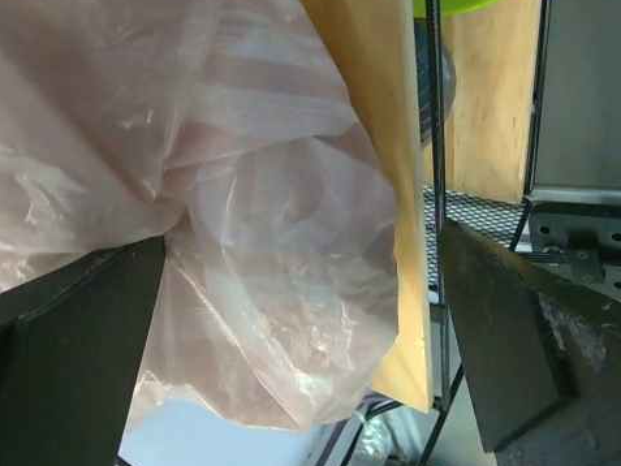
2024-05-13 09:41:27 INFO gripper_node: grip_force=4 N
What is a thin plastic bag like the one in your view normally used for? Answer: Holding or carrying things.
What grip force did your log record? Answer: The log recorded a grip force of 4 N.
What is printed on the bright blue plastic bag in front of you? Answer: The bag is pale pinkish-white, not bright blue.
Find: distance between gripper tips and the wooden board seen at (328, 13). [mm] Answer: 63 mm
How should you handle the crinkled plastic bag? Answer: Grip a gathered fold gently and lift slowly so the thin plastic doesn't tear or snag.
